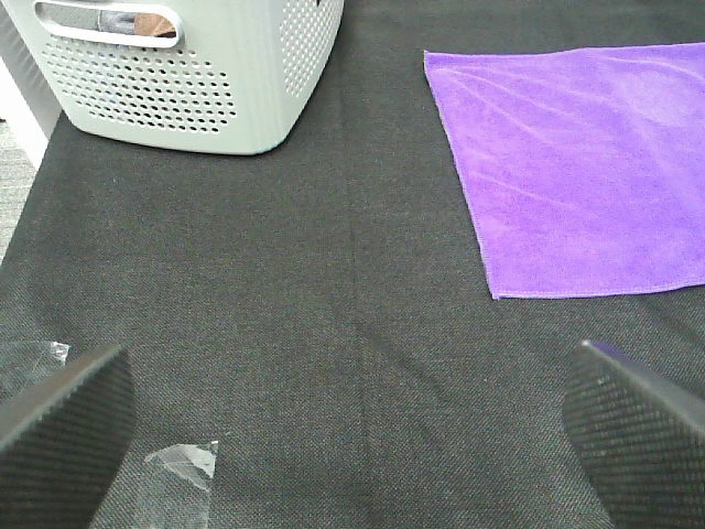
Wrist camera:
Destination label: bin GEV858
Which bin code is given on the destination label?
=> The destination label gives bin GEV858.
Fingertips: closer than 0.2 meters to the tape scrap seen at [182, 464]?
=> no
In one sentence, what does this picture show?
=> It shows a gripper's view of a dark cloth-covered surface holding a purple cloth and a pale plastic basket with holes in its sides.
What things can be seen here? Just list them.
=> Pale basket, purple cloth, dark cloth, clear tape, gripper fingers
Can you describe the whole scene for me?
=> A dark cloth covers a flat surface, with a purple cloth lying on the right and a pale perforated basket at the upper left. Pieces of clear tape are stuck near the lower left. Two ribbed gripper fingers reach in from the bottom corners.
